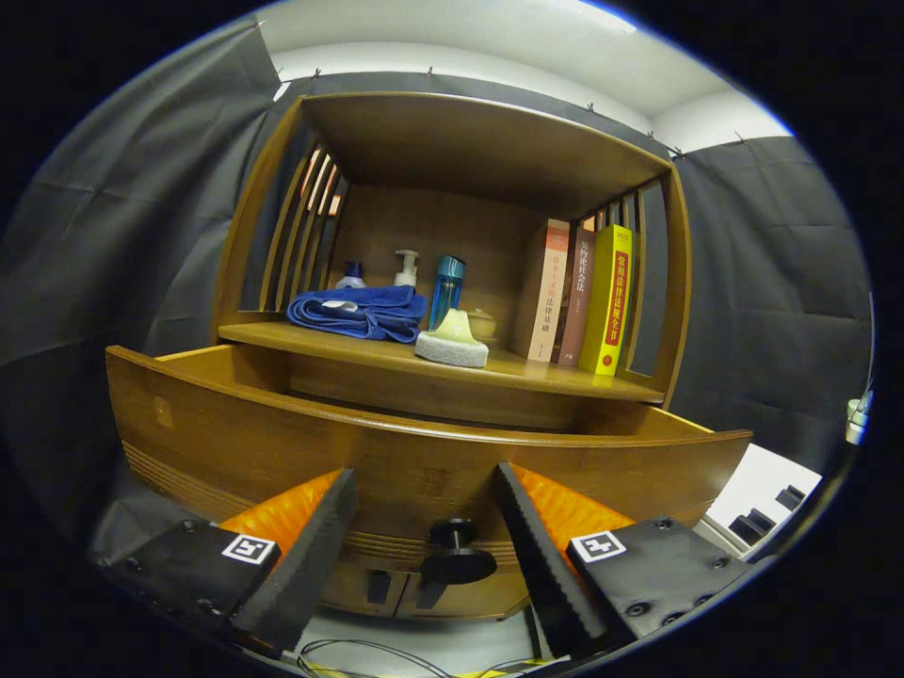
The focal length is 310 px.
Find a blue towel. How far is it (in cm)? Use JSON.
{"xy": [389, 314], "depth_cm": 41.6}
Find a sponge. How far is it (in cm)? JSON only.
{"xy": [447, 345], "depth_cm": 31.0}
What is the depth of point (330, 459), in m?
0.144
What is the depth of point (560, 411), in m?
0.459
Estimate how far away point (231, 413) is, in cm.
14.2
